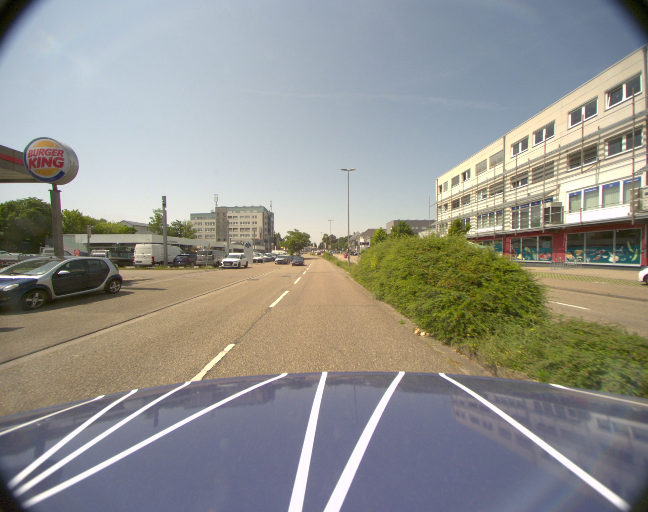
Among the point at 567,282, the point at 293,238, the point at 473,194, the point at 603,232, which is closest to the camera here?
the point at 567,282

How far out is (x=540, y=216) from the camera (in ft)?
64.4

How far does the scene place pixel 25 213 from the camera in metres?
54.5

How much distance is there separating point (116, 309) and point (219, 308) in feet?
10.5

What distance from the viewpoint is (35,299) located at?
21.2 feet

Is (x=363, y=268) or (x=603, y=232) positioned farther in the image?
(x=603, y=232)

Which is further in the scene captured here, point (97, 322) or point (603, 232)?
point (603, 232)

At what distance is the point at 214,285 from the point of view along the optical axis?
13.1 m

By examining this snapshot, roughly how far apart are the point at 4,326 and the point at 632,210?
93.1ft

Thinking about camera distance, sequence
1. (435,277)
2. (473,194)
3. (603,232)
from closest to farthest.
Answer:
(435,277) → (603,232) → (473,194)

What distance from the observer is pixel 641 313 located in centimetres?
665

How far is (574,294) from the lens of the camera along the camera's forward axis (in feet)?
32.1

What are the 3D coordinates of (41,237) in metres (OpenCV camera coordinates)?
(-72.17, -5.30, 57.91)

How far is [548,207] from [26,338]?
29.2 meters

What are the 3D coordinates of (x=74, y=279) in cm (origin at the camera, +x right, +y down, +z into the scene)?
(-828, 69, 750)

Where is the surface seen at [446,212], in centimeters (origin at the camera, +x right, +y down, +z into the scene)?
(1934, -741, 3631)

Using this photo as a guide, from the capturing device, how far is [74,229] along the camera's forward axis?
214 ft

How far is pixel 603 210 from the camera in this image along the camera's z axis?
1624 cm

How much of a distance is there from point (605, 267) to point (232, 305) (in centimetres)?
2452

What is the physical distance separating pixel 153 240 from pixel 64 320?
105 ft

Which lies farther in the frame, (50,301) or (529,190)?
(529,190)

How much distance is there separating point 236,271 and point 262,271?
248 centimetres

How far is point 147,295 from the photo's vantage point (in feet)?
31.7
